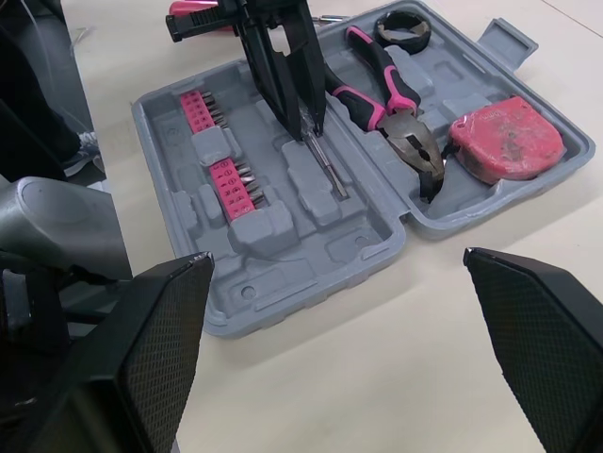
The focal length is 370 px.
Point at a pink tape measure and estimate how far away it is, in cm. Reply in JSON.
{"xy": [503, 141], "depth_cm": 22.4}
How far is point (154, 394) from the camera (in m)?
0.06
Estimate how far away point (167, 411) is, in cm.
6.9
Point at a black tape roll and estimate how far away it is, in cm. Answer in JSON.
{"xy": [405, 29], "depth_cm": 30.9}
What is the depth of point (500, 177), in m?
0.22
